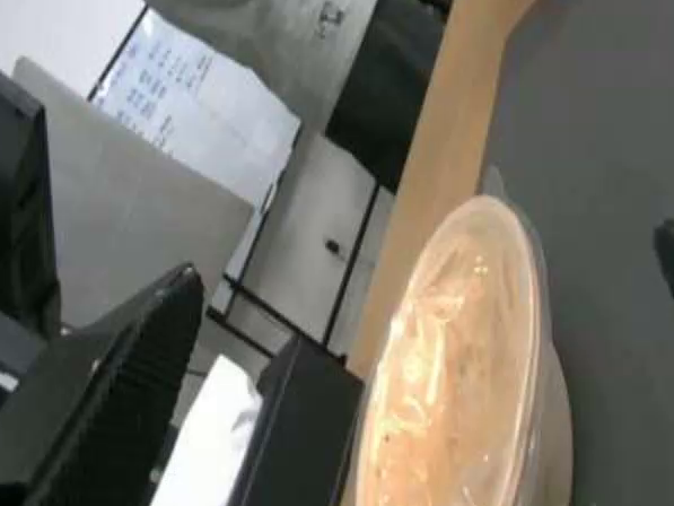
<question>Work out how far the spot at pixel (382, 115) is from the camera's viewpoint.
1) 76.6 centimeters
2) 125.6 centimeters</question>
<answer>2</answer>
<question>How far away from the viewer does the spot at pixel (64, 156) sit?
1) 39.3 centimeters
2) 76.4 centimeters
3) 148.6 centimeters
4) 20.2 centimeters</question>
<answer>3</answer>
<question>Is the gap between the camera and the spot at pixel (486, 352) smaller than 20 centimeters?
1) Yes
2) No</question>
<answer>2</answer>
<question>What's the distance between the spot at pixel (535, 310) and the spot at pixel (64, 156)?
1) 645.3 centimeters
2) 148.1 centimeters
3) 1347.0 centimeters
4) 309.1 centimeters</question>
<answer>2</answer>
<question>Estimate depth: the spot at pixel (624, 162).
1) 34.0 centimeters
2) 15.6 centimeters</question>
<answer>1</answer>
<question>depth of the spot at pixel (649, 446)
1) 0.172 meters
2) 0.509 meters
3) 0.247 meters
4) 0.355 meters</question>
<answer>3</answer>
